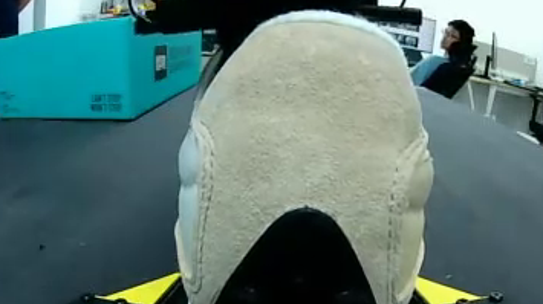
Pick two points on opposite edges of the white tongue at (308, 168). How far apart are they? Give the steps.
Physical span ~ 6.6 cm
Edges: (179, 163), (431, 174)
Span in the image = sqrt((431 - 179)**2 + (174 - 163)**2) = 252 px
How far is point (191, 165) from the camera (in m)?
0.08
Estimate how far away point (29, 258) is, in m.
0.13
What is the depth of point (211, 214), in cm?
7.5
